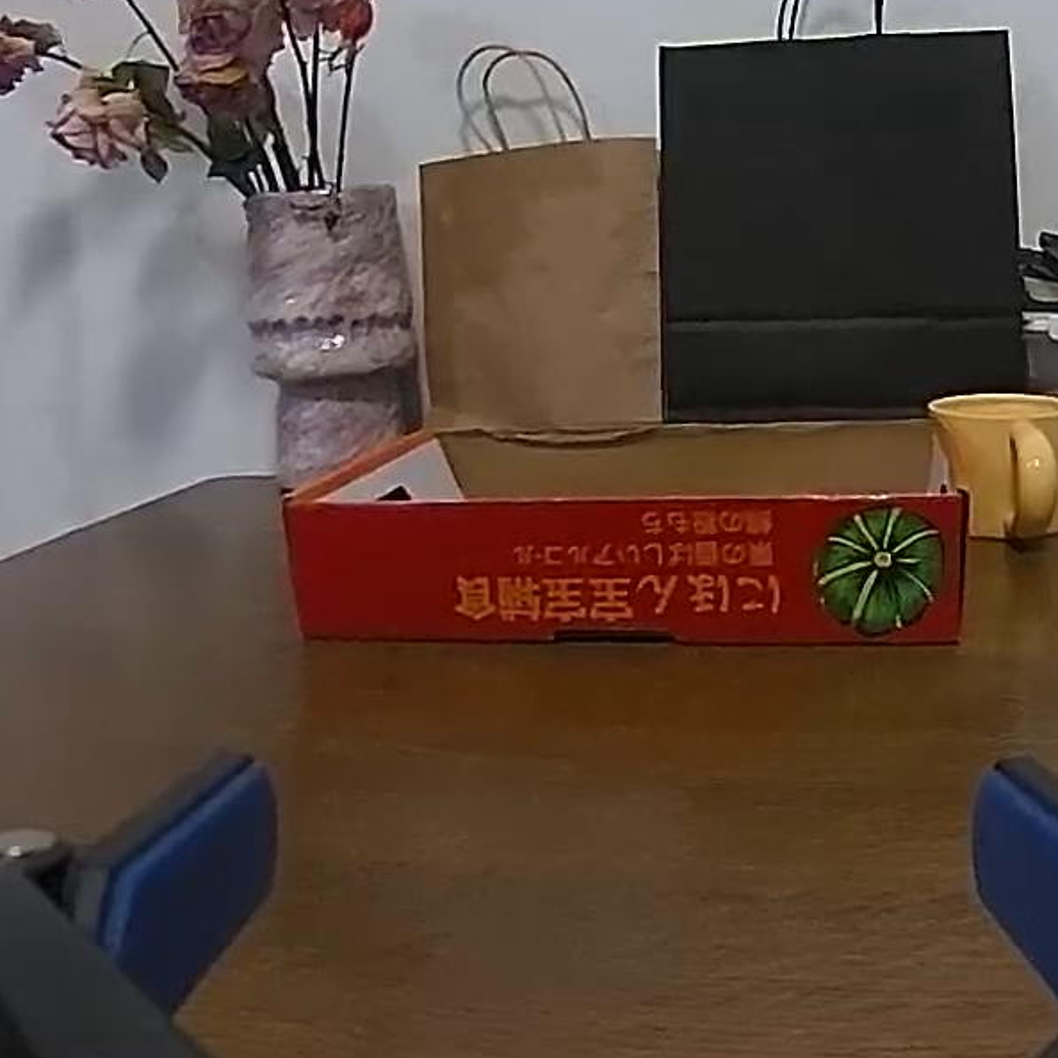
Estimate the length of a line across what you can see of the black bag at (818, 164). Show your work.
True span: about 25.0 cm
Endpoints: (660, 170), (1014, 157)
Span in the image = sqrt((1014 - 660)^2 + (170 - 157)^2) = 354 px
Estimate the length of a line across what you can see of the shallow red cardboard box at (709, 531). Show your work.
True span: about 32.3 cm
Endpoints: (287, 531), (964, 531)
Span in the image = 964 - 287 = 677 px
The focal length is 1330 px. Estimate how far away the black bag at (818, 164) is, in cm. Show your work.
Depth = focal length * true span / span in the image = 1330 * 25.0 / 354 = 93.9 cm
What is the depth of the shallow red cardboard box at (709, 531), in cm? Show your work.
Depth = focal length * true span / span in the image = 1330 * 32.3 / 677 = 63.5 cm
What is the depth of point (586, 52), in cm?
103.6
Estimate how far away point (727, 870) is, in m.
0.401
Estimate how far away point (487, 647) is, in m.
0.630
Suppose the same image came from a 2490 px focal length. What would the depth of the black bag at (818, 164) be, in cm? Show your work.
Depth = focal length * true span / span in the image = 2490 * 25.0 / 354 = 175.8 cm
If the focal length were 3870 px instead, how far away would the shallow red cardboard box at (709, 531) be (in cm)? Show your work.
Depth = focal length * true span / span in the image = 3870 * 32.3 / 677 = 184.6 cm
